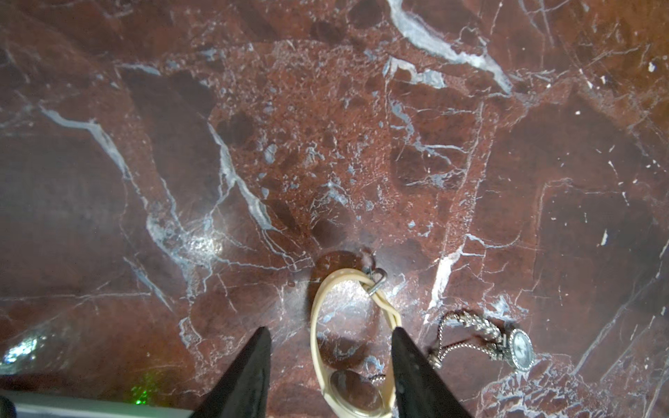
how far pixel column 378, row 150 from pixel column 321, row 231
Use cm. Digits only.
5.2
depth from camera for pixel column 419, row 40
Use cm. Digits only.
12.3
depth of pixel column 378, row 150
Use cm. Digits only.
12.9
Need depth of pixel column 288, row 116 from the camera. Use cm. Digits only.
11.6
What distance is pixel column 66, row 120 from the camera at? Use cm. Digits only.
9.8
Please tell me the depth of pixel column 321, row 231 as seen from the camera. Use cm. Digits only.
13.0
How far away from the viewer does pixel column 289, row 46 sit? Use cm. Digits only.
11.1
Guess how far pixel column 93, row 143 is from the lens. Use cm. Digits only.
10.1
